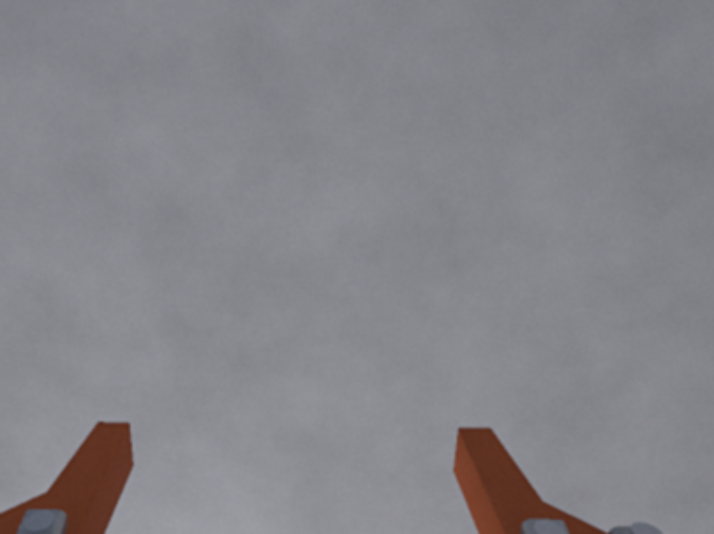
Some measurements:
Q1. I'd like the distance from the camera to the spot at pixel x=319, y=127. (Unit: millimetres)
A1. 290

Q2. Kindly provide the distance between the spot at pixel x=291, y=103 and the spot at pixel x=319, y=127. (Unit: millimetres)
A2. 19

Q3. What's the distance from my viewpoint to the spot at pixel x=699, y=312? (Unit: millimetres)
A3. 340

